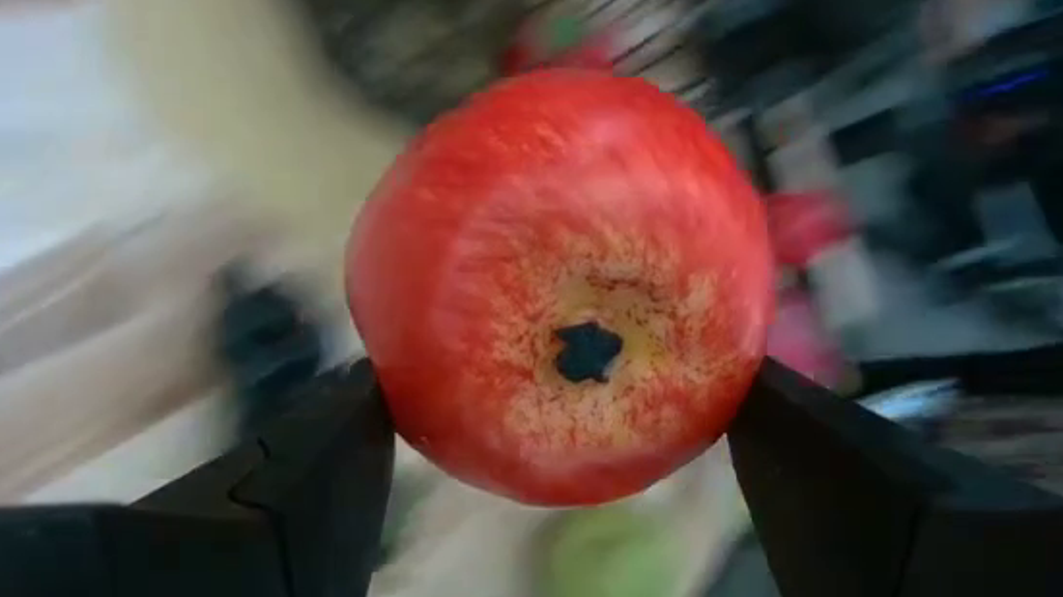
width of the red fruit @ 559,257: 0.060 metres.
